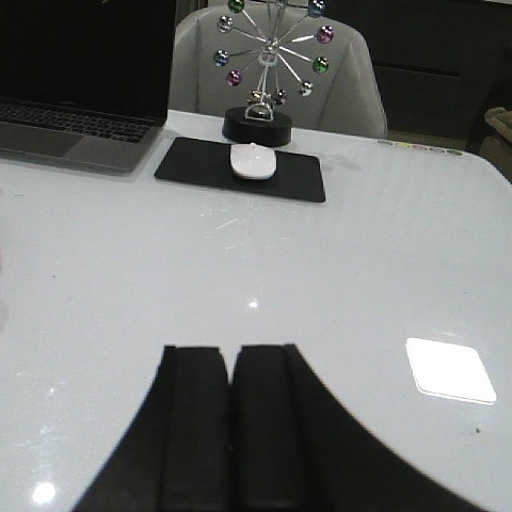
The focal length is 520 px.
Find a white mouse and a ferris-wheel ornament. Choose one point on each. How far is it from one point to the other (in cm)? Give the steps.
White mouse: at (252, 160), depth ≈ 65.6 cm
Ferris-wheel ornament: at (252, 123), depth ≈ 76.6 cm
Gap across the image ≈ 7.2 cm
Depth gap = 76.6 − 65.6 = 11.0 cm
Total distance = √(gap across the image² + depth gap²) = √(7.2² + 11.0²) = 13.1 cm
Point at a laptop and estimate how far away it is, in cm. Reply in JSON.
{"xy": [72, 77], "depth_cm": 78.8}
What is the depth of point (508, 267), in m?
0.536
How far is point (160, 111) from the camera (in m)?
0.793
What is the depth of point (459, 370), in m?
0.387
